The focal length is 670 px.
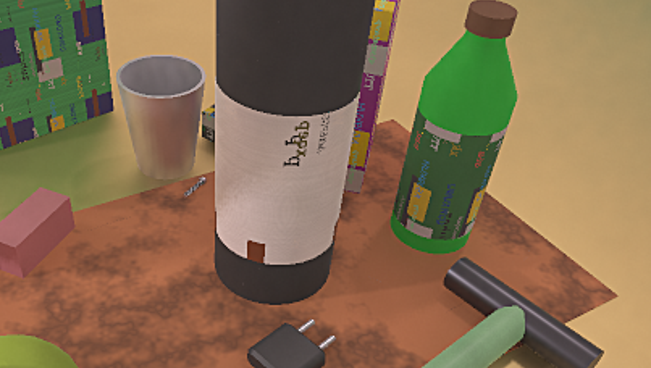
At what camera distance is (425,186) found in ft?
1.642

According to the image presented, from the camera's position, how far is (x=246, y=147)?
39.5 cm

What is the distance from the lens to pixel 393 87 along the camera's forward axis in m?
0.743

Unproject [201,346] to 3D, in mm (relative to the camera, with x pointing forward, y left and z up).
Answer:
(431, 83, -108)

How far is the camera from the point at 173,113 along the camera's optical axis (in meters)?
0.526

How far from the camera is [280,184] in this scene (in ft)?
1.328

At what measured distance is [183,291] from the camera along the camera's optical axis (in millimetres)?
469

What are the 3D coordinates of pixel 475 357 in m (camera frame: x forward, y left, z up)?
(0.423, -0.094, -0.110)

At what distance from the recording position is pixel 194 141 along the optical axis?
567 mm

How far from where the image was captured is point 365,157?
56.1 centimetres

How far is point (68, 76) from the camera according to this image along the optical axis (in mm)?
594
